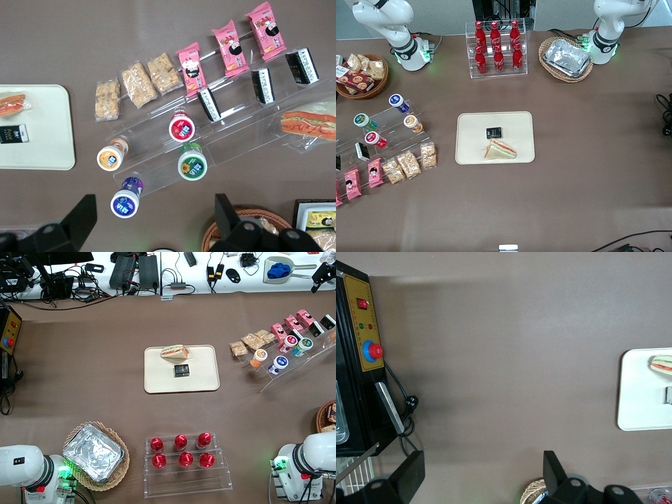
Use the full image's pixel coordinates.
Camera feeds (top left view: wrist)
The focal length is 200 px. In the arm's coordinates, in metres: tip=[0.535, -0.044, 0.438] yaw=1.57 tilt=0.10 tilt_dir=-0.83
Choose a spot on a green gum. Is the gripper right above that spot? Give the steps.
Green gum: pixel (193, 164)
Spot straight below the gripper: (176, 125)
Offset right in the image ~ 0.033 m
Offset up in the image ~ -0.060 m
Image right, in the arm's axes = (cos(yaw), sin(yaw)) = (cos(1.57), sin(1.57)) = (0.001, 1.000)
Image up, in the arm's axes = (-sin(yaw), cos(yaw)) = (-1.000, 0.001)
Move = offset right * image right + offset up * image up = 0.033 * (0.001, 1.000) + (-0.060) * (-1.000, 0.001) = (0.060, 0.033) m
Target = tip + move = (0.535, -0.044) + (0.060, 0.033) = (0.595, -0.011) m
Length of the move = sqrt(0.060**2 + 0.033**2) = 0.068 m
Lined up (within 0.02 m)? 0.068 >= 0.02, so no
